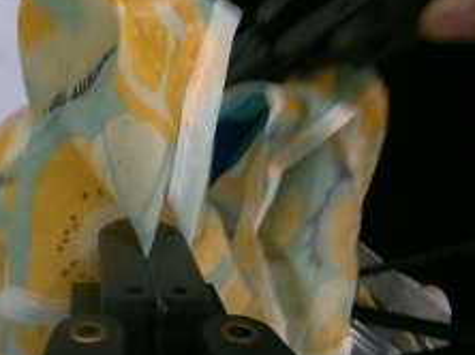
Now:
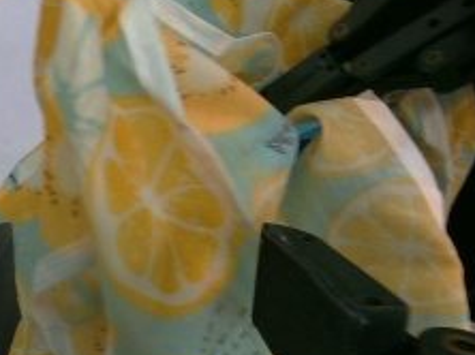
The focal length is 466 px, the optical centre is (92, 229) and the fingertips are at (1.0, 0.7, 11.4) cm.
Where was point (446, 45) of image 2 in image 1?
[354, 26]
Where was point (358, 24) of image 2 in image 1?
[282, 2]
